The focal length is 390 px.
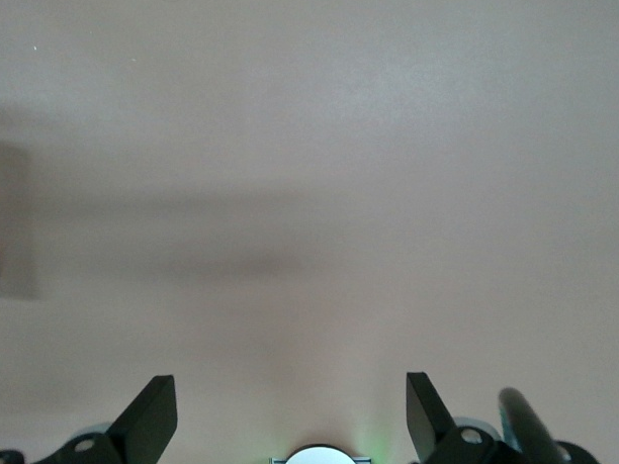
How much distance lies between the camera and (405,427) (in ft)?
2.288

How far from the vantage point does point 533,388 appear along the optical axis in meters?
0.667

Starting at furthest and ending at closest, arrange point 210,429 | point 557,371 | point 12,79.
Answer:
point 210,429 > point 557,371 > point 12,79

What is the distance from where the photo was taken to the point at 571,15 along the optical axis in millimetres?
523

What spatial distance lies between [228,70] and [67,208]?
0.333 metres

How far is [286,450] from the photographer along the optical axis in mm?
719

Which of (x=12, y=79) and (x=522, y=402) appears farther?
(x=12, y=79)

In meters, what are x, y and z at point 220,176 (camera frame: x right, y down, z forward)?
(-0.134, -0.084, 0.596)

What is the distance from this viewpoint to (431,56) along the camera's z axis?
54.3 cm

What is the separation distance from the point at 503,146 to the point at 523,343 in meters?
0.332

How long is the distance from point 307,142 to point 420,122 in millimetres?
165

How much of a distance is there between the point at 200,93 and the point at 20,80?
262mm

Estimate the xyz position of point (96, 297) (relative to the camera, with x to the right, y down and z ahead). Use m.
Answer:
(-0.356, 0.110, 0.655)

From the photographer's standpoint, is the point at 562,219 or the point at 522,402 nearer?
the point at 522,402

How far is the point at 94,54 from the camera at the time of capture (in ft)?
1.836

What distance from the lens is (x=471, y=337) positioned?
2.122ft

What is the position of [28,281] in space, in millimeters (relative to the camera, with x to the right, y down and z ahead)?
(-466, 82, 652)

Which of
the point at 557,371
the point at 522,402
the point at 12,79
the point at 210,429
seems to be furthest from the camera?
the point at 210,429

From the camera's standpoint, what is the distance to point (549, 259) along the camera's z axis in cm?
60.8

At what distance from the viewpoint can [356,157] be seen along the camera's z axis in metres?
0.581

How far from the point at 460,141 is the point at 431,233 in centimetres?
14.4

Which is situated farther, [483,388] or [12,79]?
[483,388]

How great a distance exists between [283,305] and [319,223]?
0.151 m
